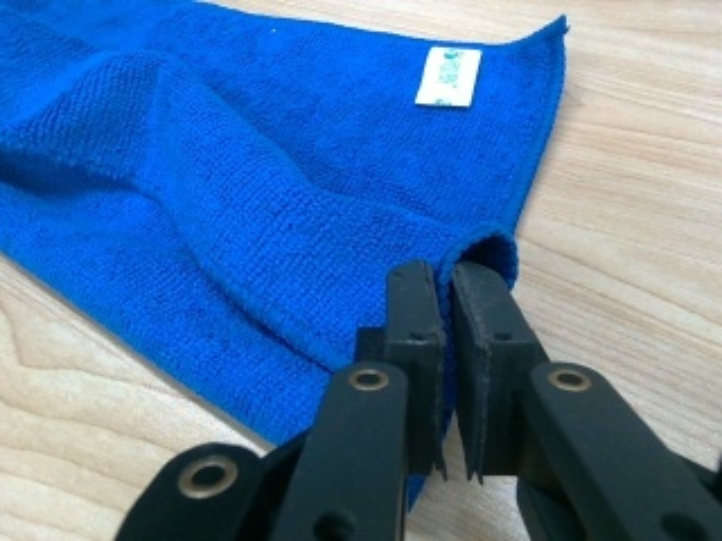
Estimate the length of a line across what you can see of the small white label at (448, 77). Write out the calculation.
Physical span ≈ 2.0 cm
Edge pixels: (422, 73), (473, 81)
Span in pixels = sqrt((473 - 422)^2 + (81 - 73)^2) = 52 px
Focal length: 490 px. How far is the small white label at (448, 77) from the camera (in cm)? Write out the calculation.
Depth = focal length * physical span / span in pixels = 490 * 2.0 / 52 = 18.8 cm
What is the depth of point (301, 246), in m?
0.133
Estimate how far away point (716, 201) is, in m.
0.151
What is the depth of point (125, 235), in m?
0.164
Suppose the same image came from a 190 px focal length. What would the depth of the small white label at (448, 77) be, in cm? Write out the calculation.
Depth = focal length * physical span / span in pixels = 190 * 2.0 / 52 = 7.3 cm
